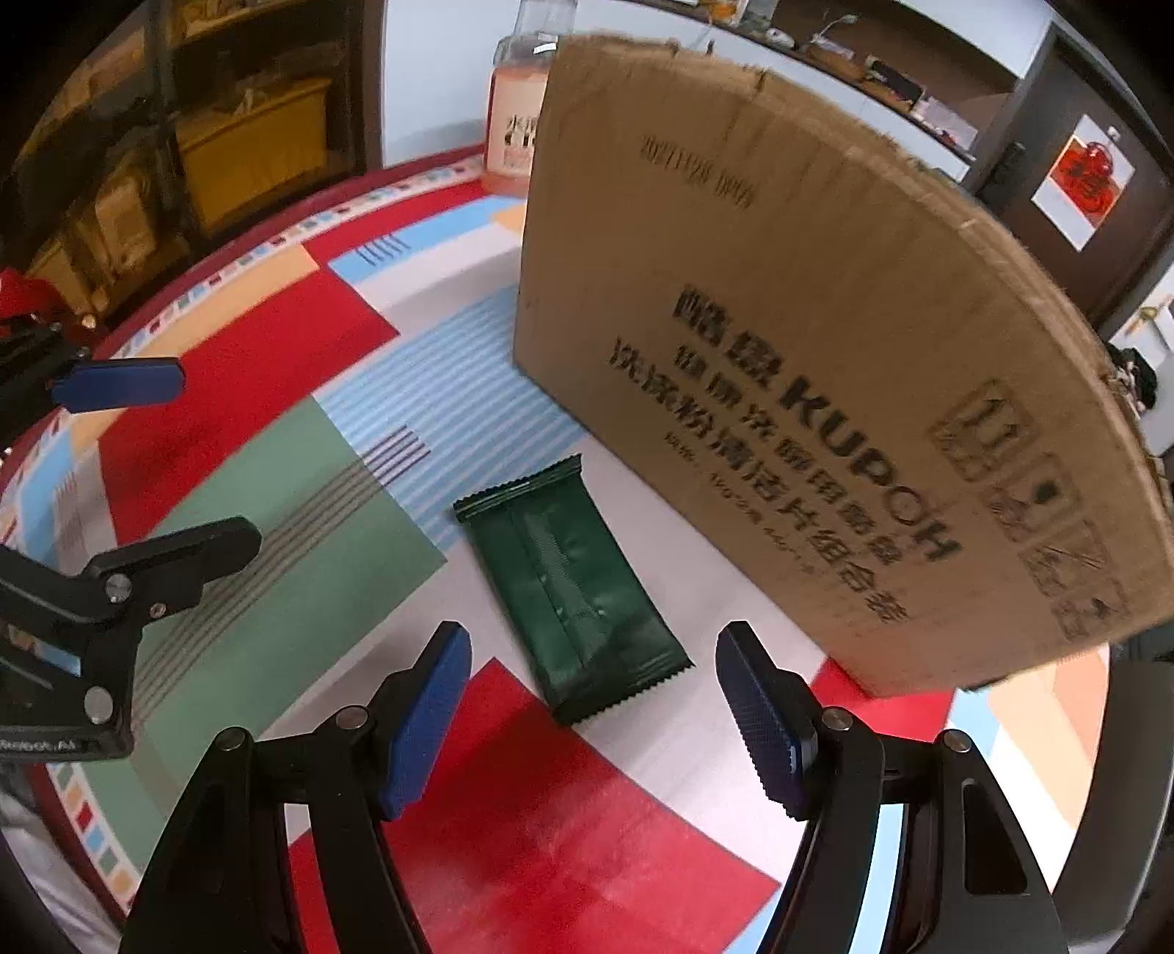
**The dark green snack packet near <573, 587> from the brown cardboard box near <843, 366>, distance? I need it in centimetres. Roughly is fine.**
~11 centimetres

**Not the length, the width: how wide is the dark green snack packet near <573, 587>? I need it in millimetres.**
~49 millimetres

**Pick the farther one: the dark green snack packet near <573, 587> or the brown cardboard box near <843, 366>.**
the dark green snack packet

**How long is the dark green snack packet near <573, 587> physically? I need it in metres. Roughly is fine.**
~0.09 metres

